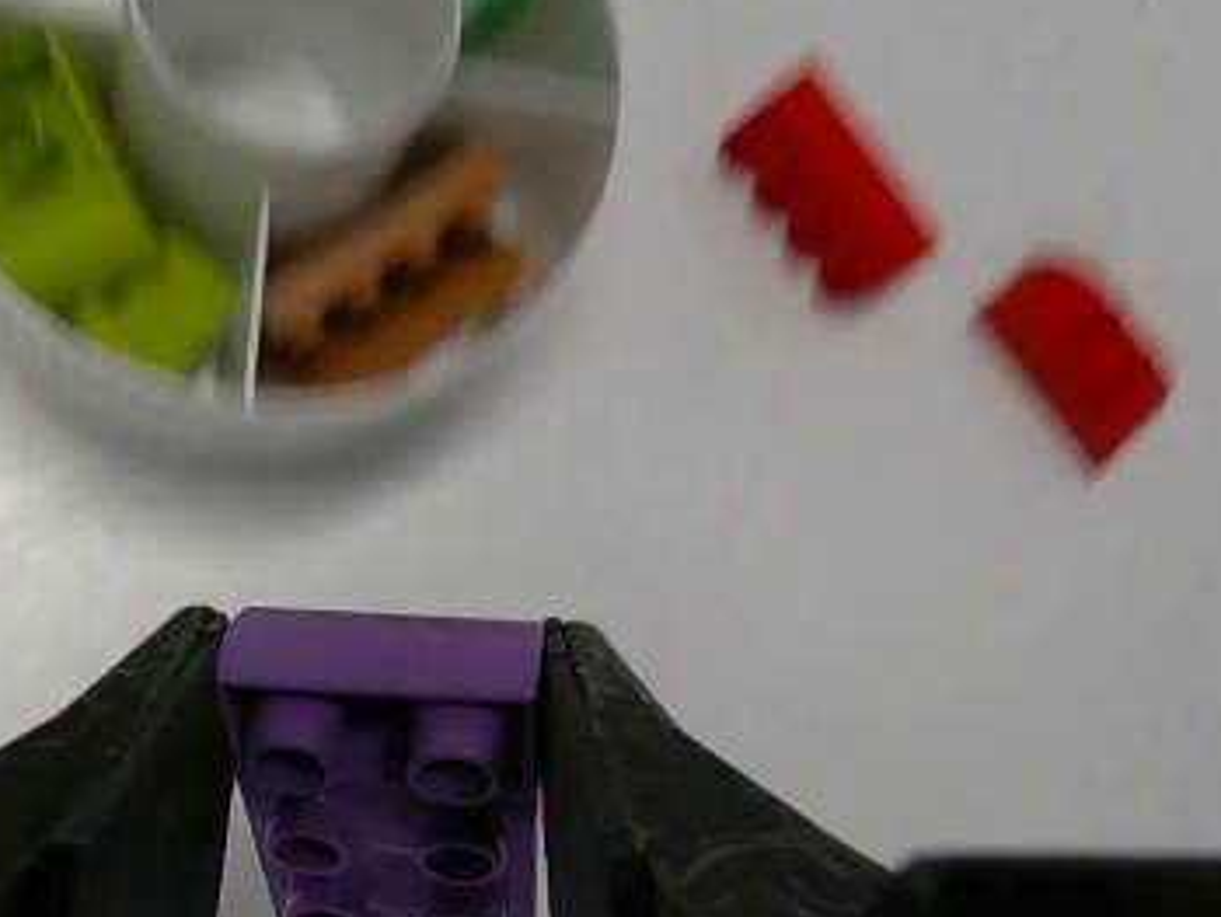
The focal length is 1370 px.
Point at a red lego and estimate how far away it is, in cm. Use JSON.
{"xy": [1065, 332], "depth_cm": 39.2}
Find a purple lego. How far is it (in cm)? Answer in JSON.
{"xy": [381, 726], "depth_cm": 13.7}
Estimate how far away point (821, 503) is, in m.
0.39
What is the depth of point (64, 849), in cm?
8.4
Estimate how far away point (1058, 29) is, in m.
0.42
